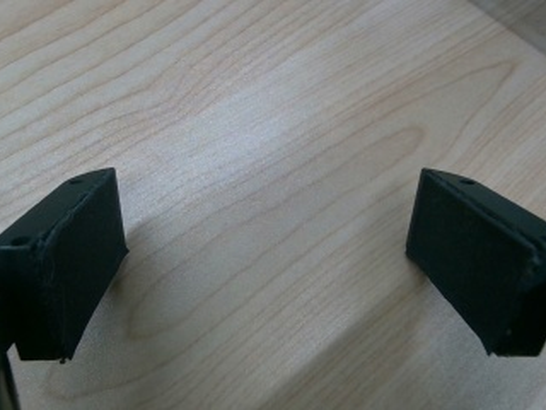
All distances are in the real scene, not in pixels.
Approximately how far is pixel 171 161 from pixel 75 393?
66mm

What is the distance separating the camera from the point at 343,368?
0.093 meters

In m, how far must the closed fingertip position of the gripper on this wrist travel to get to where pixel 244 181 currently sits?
0.006

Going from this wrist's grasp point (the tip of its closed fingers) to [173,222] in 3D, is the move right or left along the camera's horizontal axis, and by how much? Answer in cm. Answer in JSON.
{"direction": "left", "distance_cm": 2.5}

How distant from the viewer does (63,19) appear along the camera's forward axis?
0.129m

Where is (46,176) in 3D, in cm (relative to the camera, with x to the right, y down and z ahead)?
(-6.7, -0.8, 10.5)

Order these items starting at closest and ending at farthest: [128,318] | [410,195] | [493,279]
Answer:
[493,279], [128,318], [410,195]

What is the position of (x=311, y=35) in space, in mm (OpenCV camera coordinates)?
(14, -62, 136)

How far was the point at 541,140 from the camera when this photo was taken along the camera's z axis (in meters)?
0.126

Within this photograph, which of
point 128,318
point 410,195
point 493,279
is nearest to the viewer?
point 493,279

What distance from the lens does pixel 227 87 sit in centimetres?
12.4

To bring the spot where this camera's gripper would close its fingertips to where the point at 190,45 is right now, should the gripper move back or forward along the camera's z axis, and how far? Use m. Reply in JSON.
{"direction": "forward", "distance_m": 0.021}

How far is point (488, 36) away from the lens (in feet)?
0.470

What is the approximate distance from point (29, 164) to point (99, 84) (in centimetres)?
3.5

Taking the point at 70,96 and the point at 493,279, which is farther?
the point at 70,96

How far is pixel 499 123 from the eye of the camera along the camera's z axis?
0.419 feet

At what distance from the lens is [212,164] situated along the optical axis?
0.112 meters

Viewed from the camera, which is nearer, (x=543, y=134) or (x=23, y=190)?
(x=23, y=190)

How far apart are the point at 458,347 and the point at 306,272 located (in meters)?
0.042

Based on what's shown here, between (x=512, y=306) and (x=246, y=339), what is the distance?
0.057 metres

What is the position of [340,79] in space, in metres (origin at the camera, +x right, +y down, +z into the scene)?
(0.023, -0.043, 0.129)

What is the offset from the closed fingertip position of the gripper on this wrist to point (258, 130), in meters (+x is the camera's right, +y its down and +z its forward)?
(-0.001, -0.019, 0.010)

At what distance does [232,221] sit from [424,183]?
0.050m

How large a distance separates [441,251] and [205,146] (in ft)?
0.234

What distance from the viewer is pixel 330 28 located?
0.138 m

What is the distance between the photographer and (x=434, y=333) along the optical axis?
0.098m

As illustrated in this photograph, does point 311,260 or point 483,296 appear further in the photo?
point 311,260
